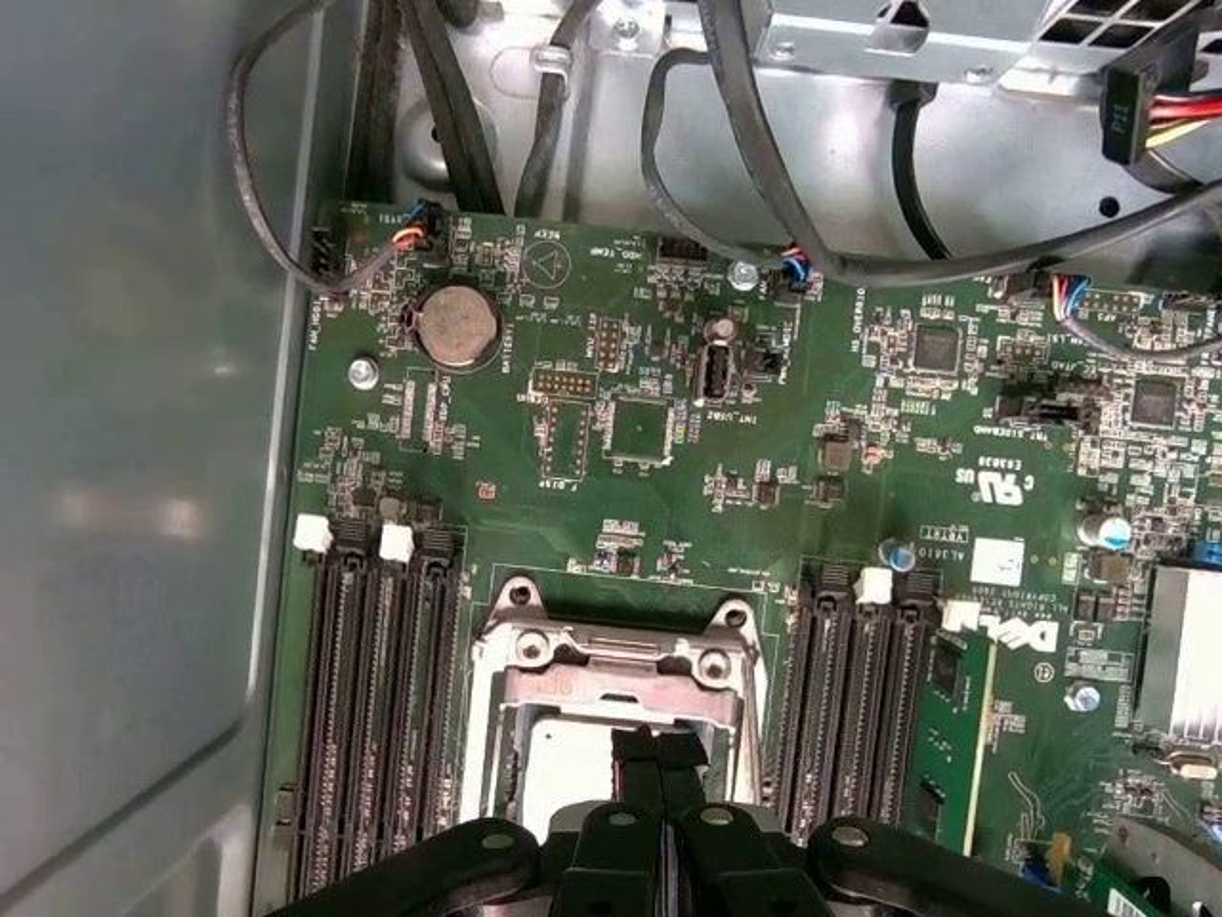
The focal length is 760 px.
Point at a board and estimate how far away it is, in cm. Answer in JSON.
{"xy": [579, 463], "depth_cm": 19.5}
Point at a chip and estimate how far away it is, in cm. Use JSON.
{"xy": [936, 344], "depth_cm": 19.4}
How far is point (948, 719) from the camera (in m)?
0.177
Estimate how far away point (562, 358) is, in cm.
19.5
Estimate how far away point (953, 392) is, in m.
0.194
